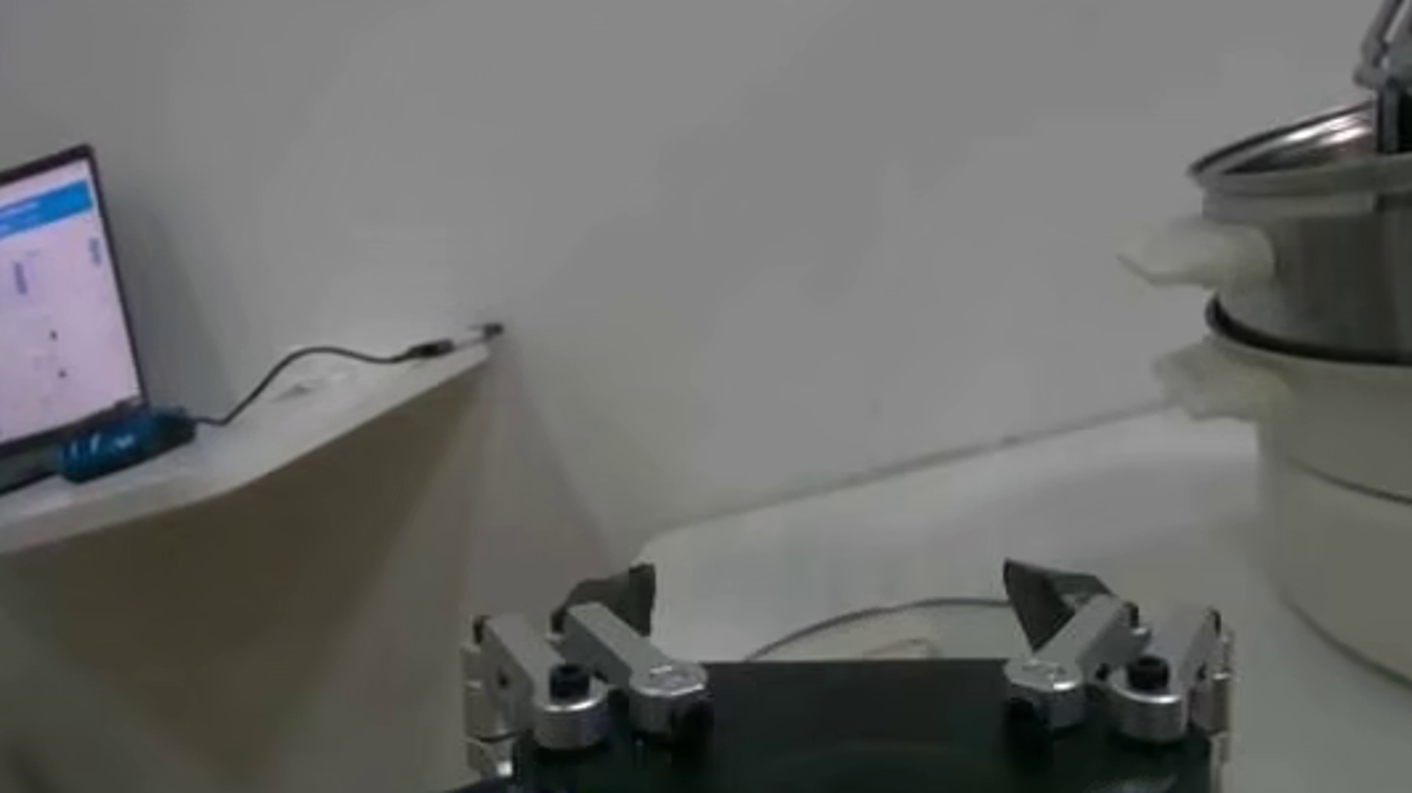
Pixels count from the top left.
the cream plastic handle located at x=1206, y=253 len: 63 millimeters
Euclidean the cream plastic handle located at x=1206, y=253–the laptop located at x=30, y=340: 930 millimeters
